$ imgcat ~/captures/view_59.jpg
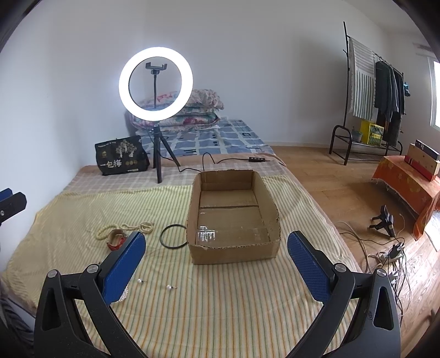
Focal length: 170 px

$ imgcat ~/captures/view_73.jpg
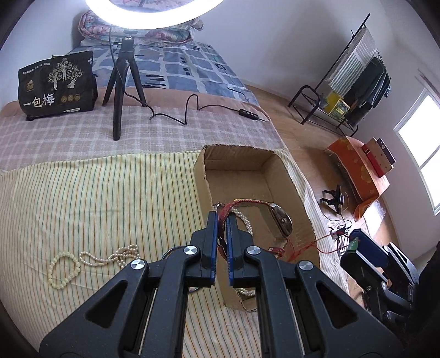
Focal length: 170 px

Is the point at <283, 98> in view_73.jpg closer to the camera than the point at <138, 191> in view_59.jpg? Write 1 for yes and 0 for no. 0
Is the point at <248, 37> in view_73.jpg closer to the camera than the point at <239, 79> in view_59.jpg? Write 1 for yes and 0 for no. 1
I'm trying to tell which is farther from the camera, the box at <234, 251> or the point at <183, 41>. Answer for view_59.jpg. the point at <183, 41>
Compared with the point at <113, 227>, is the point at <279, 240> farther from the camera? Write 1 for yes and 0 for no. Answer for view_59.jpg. 0
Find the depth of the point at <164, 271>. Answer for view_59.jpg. 27.6 centimetres
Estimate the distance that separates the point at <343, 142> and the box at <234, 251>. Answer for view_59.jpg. 228.8 centimetres
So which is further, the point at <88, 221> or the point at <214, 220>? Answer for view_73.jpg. the point at <88, 221>
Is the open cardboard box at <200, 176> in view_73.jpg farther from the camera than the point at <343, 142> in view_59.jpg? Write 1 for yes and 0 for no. 0
